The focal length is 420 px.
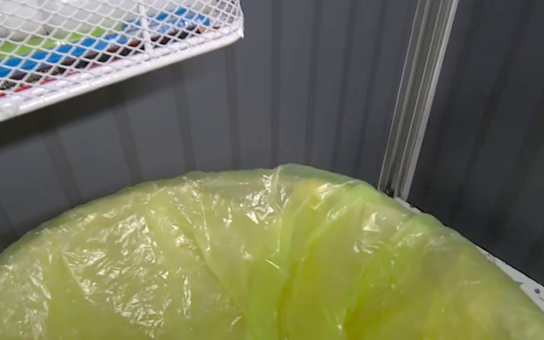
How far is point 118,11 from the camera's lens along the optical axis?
0.22m

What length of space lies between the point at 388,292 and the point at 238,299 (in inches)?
3.57

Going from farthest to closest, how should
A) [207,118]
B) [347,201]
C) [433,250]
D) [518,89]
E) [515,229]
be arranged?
[515,229]
[518,89]
[207,118]
[347,201]
[433,250]

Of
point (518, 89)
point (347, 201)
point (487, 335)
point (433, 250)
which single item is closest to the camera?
point (487, 335)

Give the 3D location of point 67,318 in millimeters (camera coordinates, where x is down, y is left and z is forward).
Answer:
(69, 101, 197)

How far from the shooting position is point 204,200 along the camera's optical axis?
0.24 metres

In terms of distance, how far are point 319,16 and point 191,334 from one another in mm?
342

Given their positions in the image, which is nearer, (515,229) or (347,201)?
(347,201)

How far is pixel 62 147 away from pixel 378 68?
1.318 feet

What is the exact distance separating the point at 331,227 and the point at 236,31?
112 millimetres

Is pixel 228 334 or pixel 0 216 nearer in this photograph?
pixel 228 334

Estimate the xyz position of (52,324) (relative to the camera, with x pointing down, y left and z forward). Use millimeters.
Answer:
(70, 106, 192)

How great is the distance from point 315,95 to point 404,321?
1.138 feet

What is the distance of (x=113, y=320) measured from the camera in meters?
0.21

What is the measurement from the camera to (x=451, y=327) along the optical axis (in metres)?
0.18

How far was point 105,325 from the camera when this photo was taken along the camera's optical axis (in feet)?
0.68

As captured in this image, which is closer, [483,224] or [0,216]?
[0,216]

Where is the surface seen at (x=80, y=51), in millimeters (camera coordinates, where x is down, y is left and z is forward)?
(-49, 88, 202)

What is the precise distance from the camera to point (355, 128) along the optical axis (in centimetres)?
60.1

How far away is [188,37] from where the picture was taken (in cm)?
22.5

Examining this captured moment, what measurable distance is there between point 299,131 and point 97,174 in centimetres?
24.6

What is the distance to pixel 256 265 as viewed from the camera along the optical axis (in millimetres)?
240

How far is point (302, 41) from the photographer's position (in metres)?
0.46
